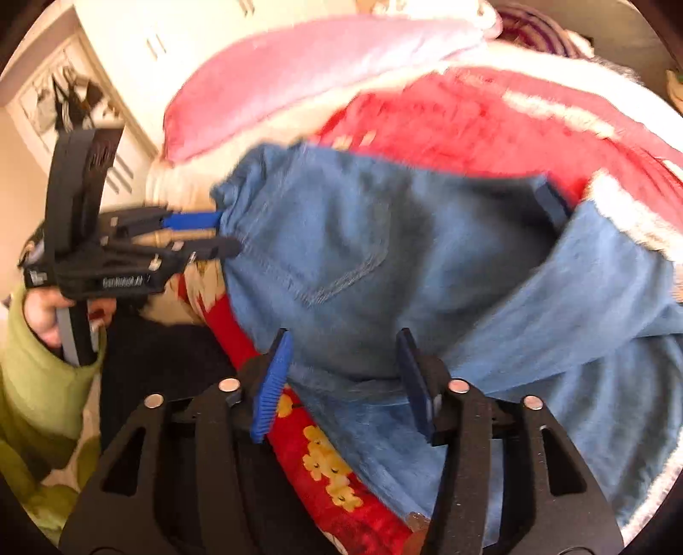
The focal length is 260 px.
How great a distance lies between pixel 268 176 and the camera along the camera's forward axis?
0.203 meters

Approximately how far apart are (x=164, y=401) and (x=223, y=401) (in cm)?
2.1

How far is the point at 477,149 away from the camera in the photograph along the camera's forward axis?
21.3 cm

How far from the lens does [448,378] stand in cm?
8.1

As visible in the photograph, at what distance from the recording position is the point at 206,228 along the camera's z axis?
0.670 ft

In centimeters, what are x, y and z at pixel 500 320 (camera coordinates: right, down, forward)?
(7.1, 2.1, 10.1)

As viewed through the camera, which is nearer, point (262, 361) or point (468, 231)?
point (262, 361)

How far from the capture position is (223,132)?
483 mm

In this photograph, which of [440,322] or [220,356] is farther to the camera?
[220,356]

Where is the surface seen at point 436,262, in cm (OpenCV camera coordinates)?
(5.2, -0.6, 13.7)

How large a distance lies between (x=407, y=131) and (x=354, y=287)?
0.211m

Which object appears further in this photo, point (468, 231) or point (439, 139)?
point (439, 139)

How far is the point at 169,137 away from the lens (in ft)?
1.612

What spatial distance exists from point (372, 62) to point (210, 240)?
59.9 cm

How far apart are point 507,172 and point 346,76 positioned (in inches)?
19.48

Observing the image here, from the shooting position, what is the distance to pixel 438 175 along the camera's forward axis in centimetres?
17.5

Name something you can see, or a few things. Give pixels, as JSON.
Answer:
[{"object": "green sleeve", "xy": [38, 384]}, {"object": "looser pale-blue leg", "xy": [598, 299]}]

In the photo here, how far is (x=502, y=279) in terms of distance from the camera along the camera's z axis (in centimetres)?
12.4
